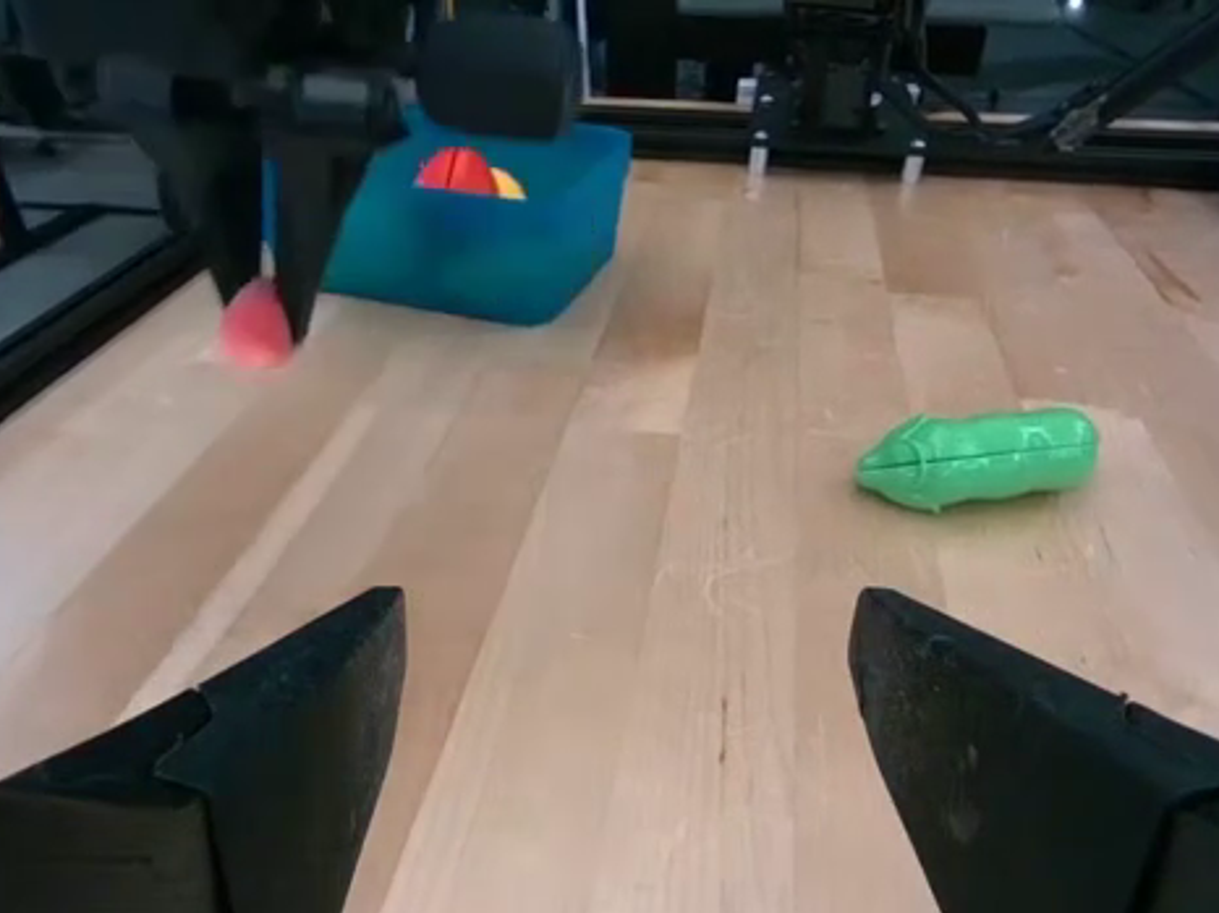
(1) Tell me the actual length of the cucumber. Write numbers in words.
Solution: eight centimetres
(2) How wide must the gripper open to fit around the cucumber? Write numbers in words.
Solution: three centimetres
